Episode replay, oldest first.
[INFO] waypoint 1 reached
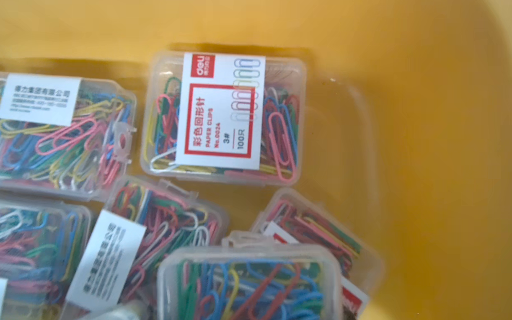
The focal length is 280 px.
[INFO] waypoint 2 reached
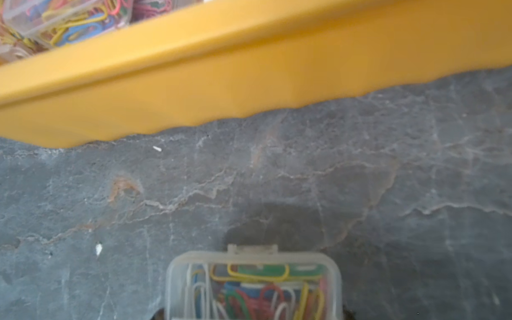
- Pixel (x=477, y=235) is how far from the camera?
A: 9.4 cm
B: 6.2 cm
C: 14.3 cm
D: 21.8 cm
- A
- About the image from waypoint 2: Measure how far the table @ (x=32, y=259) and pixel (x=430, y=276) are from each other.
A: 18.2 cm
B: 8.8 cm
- A
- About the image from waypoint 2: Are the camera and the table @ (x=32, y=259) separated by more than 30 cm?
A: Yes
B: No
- B
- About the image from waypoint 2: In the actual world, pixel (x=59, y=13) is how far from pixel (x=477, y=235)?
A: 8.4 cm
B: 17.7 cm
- B
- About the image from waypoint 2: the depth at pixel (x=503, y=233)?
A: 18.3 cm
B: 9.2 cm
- B
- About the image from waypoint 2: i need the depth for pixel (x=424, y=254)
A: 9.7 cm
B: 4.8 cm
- A
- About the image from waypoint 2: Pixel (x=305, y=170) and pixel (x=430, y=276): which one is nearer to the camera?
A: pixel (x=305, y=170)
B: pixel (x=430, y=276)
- B
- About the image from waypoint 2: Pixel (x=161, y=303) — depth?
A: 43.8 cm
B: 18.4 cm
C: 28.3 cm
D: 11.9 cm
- D
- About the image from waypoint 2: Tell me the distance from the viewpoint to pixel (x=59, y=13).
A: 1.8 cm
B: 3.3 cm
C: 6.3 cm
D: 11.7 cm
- D
